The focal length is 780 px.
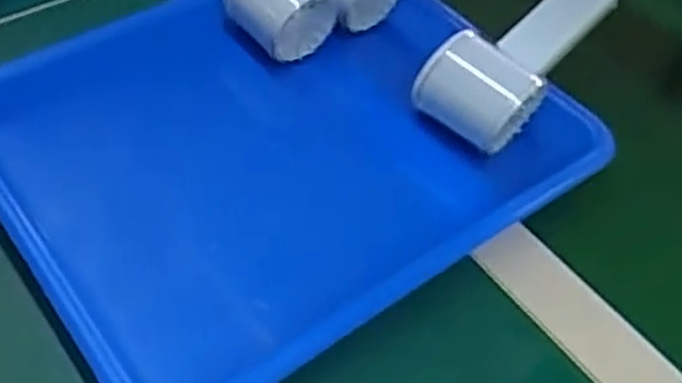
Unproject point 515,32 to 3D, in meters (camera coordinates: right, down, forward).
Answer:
(0.104, -0.098, 0.507)

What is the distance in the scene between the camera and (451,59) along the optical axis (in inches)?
18.82

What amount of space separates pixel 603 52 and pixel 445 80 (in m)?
0.633

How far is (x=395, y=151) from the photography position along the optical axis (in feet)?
1.708

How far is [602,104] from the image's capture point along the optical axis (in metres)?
1.115

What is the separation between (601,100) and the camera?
1111 millimetres

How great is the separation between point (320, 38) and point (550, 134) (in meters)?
0.152

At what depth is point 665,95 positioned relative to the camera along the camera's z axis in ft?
3.636

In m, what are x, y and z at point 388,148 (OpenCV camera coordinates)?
(0.028, -0.028, 0.522)

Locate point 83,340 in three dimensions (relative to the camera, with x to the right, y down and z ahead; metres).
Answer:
(-0.120, 0.070, 0.352)

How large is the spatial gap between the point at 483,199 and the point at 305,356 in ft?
0.621

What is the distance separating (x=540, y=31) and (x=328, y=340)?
0.834ft

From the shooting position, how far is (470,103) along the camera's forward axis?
48.5cm

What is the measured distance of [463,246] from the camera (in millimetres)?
427

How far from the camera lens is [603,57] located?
1.061m

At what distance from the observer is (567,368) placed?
0.426 meters
